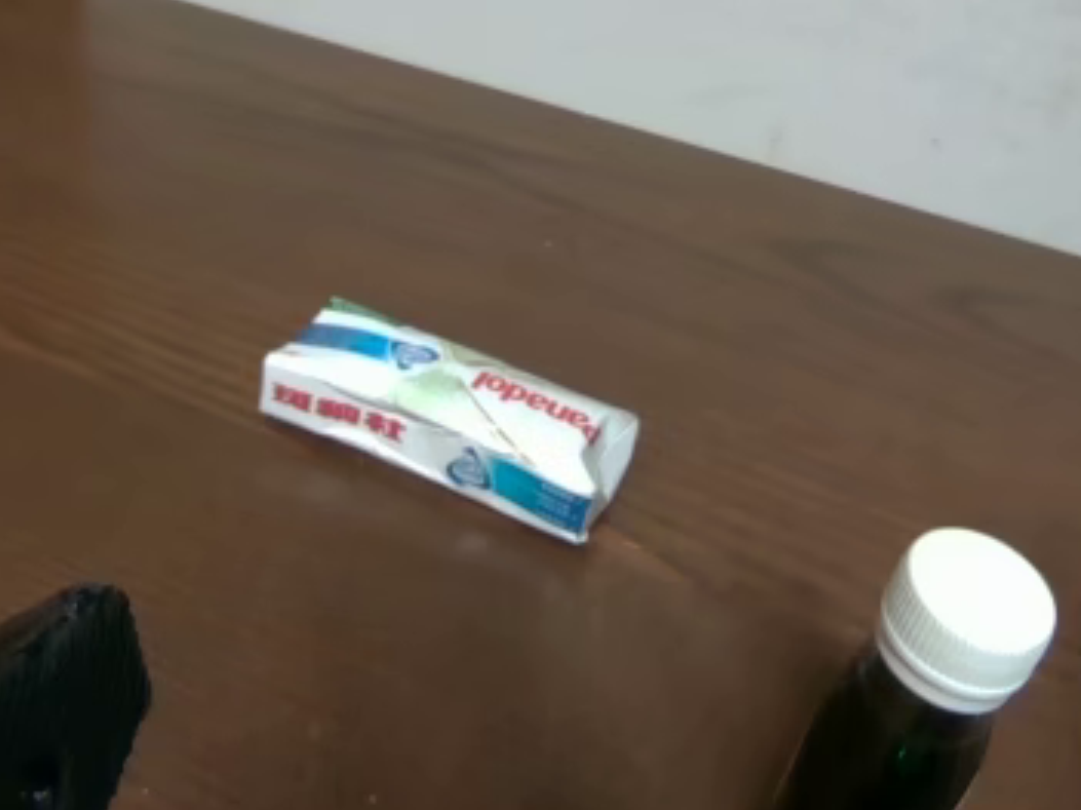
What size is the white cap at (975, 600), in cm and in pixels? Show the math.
True span ≈ 3.3 cm
Edge pixels: (927, 696), (1003, 545)
Span in pixels = √((1003 - 927)² + (696 - 545)²) = 169 px
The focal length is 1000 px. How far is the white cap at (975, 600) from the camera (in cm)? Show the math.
Depth = focal length · true span / span in pixels = 1000 · 3.3 / 169 = 19.5 cm
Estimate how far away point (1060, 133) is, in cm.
55.2
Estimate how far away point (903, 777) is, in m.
0.19
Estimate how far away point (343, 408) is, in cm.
33.4
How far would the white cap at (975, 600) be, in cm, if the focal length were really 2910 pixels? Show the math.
Depth = focal length · true span / span in pixels = 2910 · 3.3 / 169 = 56.8 cm
